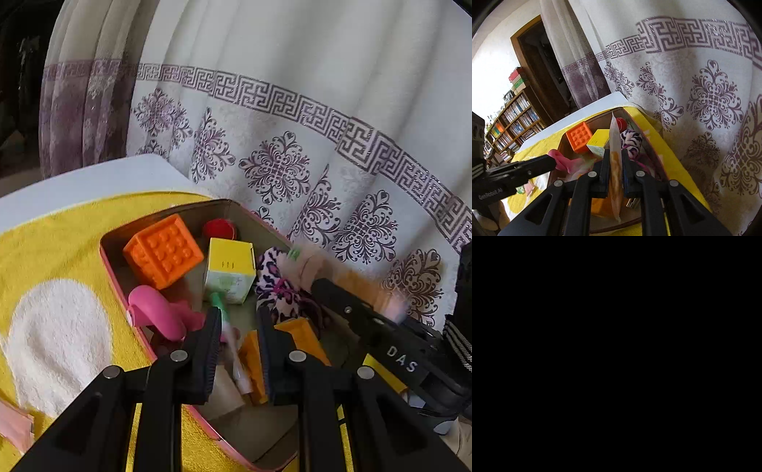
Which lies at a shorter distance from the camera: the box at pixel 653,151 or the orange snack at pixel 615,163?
the orange snack
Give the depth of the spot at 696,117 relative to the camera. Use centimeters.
roughly 18.5 centimeters
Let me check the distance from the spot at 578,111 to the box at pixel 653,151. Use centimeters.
roughly 52.8 centimeters
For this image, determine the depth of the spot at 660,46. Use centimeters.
roughly 10.5 centimeters
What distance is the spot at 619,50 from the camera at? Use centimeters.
roughly 26.6 centimeters
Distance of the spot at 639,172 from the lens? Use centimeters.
roughly 7.8 centimeters
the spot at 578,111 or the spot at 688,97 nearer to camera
the spot at 688,97
